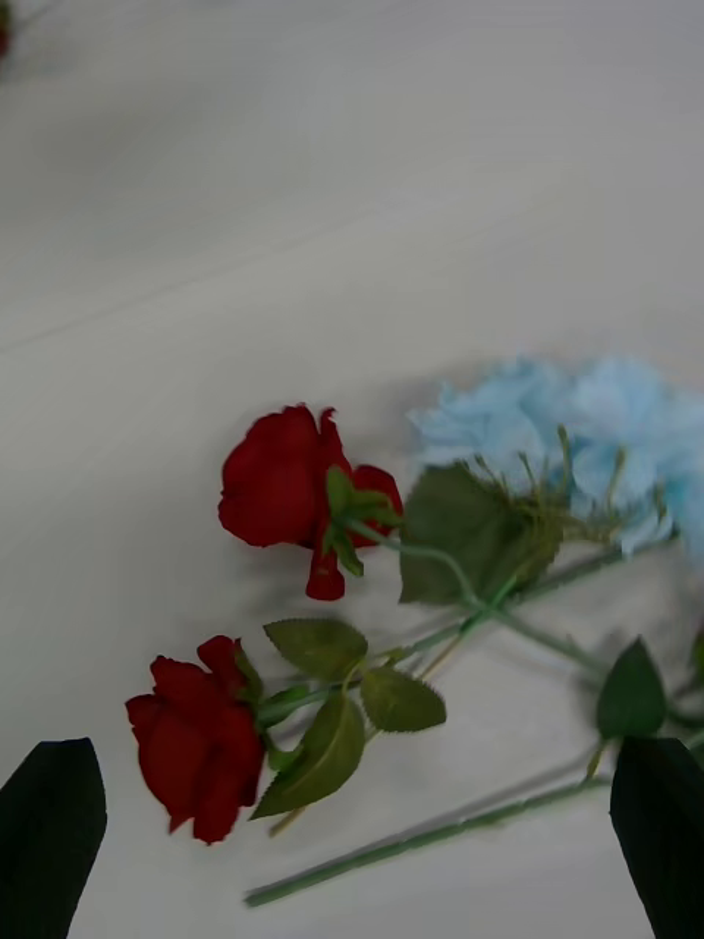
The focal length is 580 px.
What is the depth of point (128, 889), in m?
0.317
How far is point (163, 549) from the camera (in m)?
0.351
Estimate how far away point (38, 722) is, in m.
0.340
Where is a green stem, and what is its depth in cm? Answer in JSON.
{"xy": [382, 853], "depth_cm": 30.6}
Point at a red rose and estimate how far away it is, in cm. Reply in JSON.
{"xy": [194, 741], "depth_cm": 26.7}
